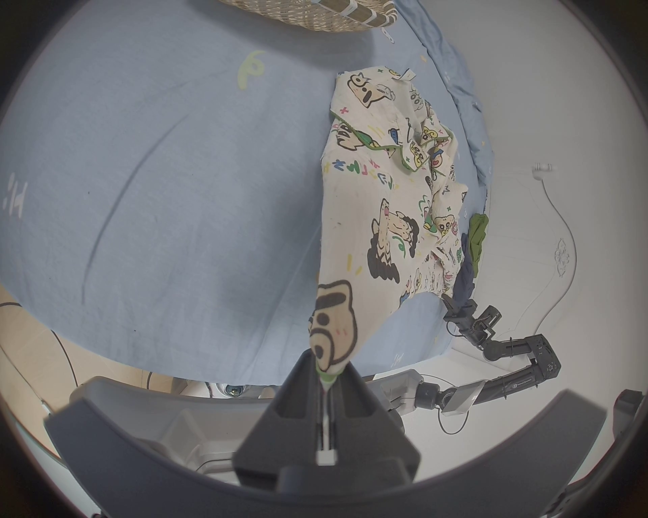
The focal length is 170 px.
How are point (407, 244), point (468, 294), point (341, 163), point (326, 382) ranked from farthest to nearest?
point (468, 294) > point (407, 244) > point (341, 163) > point (326, 382)

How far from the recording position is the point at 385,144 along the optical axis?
149 millimetres

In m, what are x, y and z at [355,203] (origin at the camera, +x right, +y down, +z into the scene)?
(0.019, -0.032, 0.098)

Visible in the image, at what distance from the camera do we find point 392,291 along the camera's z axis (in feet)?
0.341

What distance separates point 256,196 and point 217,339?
4.74 inches

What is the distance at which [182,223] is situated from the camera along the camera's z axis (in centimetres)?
9.9

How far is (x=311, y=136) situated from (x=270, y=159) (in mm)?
49

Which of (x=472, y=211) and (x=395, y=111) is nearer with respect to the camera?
(x=395, y=111)

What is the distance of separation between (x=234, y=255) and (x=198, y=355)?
9.1 centimetres

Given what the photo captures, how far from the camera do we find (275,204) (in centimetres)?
13.8

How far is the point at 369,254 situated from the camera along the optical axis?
3.61 inches

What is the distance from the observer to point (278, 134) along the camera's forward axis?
0.126 metres

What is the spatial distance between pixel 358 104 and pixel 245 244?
175mm

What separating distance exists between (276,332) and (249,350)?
0.030 metres

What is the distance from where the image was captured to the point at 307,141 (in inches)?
5.62

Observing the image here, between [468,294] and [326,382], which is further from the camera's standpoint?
[468,294]

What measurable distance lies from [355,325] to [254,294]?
0.099 metres

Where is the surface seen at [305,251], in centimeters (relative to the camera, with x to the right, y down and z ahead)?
(-1.6, -0.8, 16.2)

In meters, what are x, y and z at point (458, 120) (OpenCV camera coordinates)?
(0.490, -0.507, 0.428)

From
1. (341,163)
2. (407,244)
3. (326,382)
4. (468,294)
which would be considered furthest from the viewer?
(468,294)

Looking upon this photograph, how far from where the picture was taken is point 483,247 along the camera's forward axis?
85.3cm

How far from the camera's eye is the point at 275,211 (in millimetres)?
139

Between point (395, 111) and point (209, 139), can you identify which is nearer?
point (209, 139)
